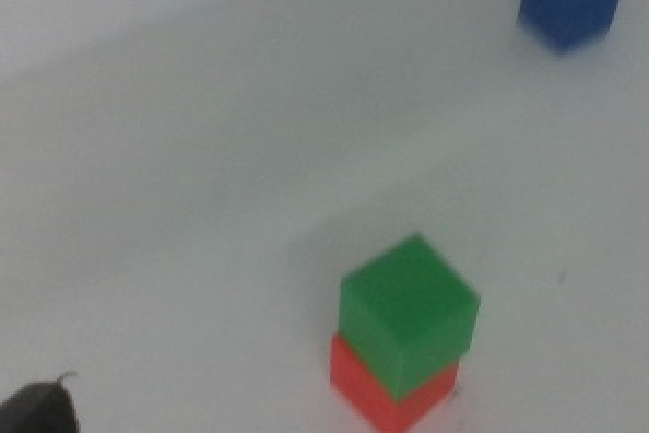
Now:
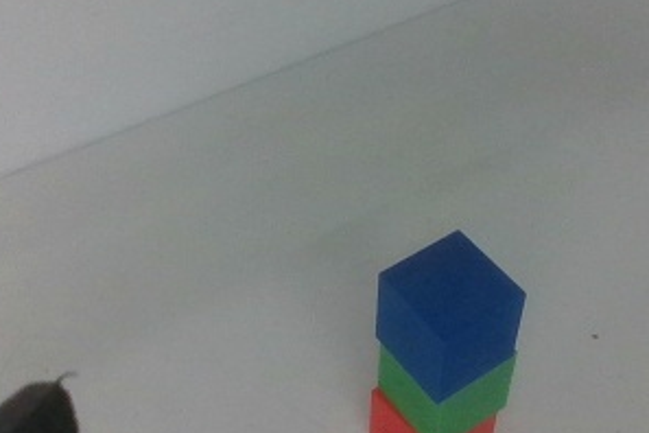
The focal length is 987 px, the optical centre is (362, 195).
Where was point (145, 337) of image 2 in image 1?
[100, 277]
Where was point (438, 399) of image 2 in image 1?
[399, 347]
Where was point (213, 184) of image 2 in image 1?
[172, 115]
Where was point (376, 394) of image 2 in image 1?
[337, 340]
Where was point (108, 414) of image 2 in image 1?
[60, 357]
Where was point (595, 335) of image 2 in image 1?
[565, 276]
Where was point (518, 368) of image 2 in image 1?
[486, 310]
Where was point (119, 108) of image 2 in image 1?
[72, 33]
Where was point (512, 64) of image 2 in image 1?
out of view
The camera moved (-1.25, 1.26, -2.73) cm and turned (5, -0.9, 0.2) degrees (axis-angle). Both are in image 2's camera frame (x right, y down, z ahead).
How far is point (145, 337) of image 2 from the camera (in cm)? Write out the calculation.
In image 1: (100, 277)
Lens distortion: small
Corrected for the turn = (100, 277) rotated by (-5, 0.9, -0.2) degrees = (114, 365)
Parallax in x = 114 - 145 = -31 px
Pixels from centre = 114 - 362 = -248 px
Depth = (focal length × move right - pixels from centre × move ahead) / parallax = (987 × (-1.25) - (-248) × (-2.73)) / (-31) = (-1233.75 - 677.04) / (-31) = -1910.79 / (-31) = 61.6 cm
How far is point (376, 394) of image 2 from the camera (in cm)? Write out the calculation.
In image 1: (337, 340)
Lens distortion: small
Corrected for the turn = (337, 340) rotated by (-5, 0.9, -0.2) degrees = (353, 429)
Parallax in y = 429 - 394 = 35 px
Pixels from centre = 429 - 195 = 234 px
Depth = (focal length × move down - pixels from centre × move ahead) / parallax = (987 × 1.26 - 234 × (-2.73)) / 35 = (1243.62 - (-638.82)) / 35 = 1882.44 / 35 = 53.8 cm
